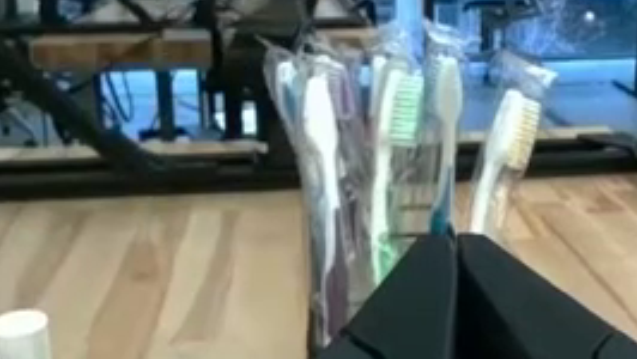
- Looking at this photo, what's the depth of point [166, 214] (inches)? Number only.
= 27.9
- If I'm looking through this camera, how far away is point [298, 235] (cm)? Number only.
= 65.1
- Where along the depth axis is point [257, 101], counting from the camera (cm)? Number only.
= 74.6
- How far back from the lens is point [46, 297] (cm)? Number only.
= 56.6
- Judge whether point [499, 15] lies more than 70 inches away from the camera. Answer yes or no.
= yes
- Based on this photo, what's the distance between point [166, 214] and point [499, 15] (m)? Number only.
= 3.686
